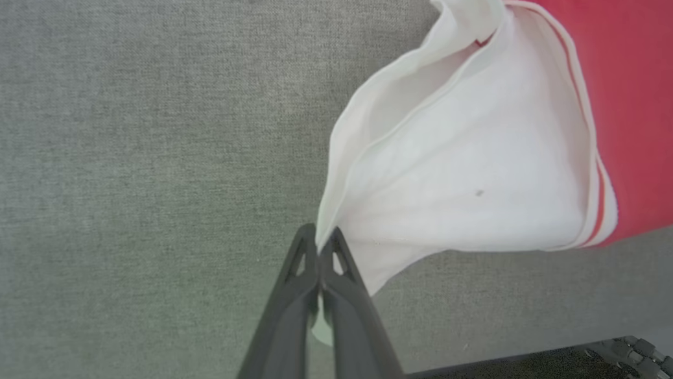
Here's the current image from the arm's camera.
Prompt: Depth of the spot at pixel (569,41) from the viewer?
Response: 14.5 centimetres

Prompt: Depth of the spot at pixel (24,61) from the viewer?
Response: 12.3 centimetres

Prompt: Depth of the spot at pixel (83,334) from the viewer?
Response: 13.3 centimetres

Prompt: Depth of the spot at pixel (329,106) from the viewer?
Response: 13.9 centimetres

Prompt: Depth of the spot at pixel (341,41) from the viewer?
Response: 13.8 centimetres

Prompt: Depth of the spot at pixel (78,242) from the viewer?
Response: 12.9 centimetres

